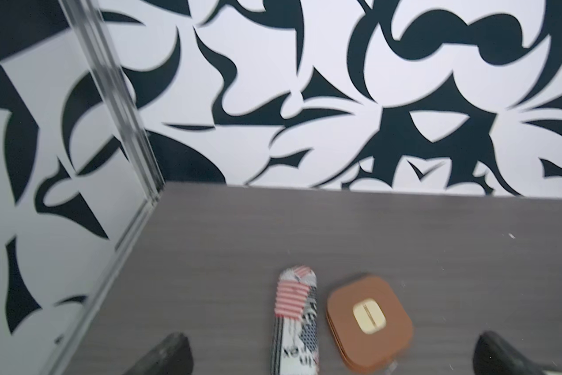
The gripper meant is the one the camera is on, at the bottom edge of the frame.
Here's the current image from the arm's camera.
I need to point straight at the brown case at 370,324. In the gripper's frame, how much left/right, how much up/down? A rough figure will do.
Right: 6 cm and down: 27 cm
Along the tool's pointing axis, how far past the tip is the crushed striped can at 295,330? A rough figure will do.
21 cm
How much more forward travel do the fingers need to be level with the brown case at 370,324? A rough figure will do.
23 cm
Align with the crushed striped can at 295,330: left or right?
Left
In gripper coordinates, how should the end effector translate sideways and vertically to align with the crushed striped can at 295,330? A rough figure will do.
Left: 4 cm and down: 26 cm
